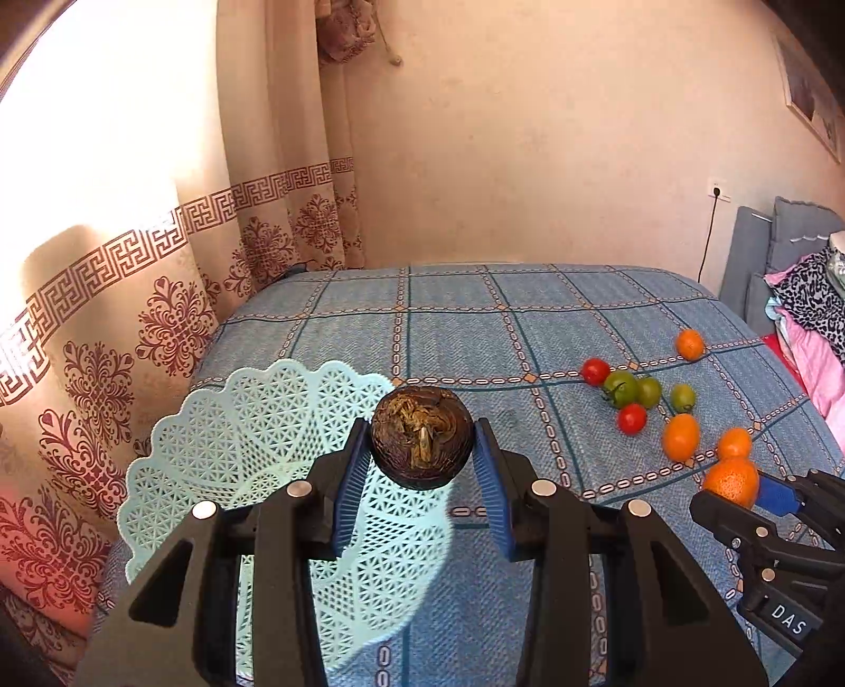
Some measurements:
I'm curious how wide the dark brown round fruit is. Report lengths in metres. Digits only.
0.035
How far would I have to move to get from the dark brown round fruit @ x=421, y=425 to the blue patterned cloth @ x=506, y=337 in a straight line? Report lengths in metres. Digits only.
0.263
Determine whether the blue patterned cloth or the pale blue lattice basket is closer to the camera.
pale blue lattice basket
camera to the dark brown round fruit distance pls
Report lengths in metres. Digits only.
0.105
